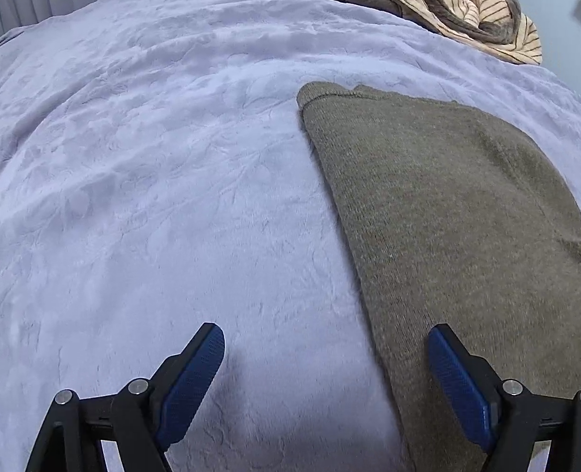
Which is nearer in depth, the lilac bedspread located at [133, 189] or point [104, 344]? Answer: point [104, 344]
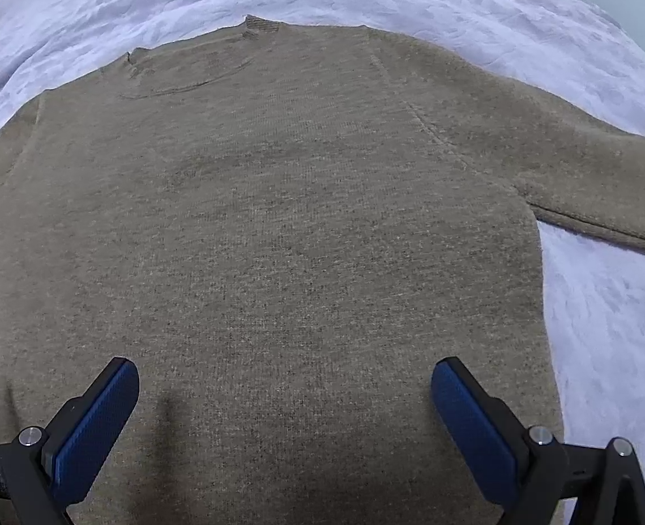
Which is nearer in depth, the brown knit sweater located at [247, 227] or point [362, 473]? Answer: point [362, 473]
